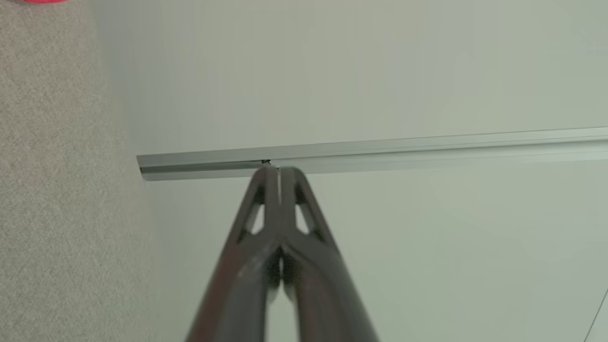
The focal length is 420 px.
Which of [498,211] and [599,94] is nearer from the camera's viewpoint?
[599,94]

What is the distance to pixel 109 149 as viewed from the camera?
1.009 ft

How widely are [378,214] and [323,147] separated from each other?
0.160 m

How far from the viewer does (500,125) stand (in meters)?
0.598

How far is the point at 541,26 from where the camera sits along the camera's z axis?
0.511 m

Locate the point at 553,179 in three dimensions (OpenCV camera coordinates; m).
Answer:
(0.391, 0.012, 0.668)

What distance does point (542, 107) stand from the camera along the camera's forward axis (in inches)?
22.84

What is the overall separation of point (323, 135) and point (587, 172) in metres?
0.422

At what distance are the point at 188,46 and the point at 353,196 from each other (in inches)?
13.62

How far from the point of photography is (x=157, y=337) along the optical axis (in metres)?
0.398

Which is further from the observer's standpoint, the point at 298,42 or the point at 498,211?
the point at 498,211

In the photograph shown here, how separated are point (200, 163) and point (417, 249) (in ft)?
1.312

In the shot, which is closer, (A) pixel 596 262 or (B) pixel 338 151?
(B) pixel 338 151

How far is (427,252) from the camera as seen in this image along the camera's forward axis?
0.751m

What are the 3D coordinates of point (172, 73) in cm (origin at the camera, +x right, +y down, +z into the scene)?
(-17.9, -13.1, 53.8)

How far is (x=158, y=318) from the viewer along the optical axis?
403 mm

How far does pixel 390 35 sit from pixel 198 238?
454mm

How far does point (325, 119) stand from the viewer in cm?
60.0

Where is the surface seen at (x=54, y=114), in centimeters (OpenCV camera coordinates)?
(-14.9, -3.3, 23.6)

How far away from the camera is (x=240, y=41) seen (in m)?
0.520

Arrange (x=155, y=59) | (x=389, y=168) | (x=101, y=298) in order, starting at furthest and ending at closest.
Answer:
(x=389, y=168)
(x=155, y=59)
(x=101, y=298)

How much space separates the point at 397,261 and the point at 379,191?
0.519 ft

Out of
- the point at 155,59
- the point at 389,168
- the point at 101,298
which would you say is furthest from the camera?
the point at 389,168
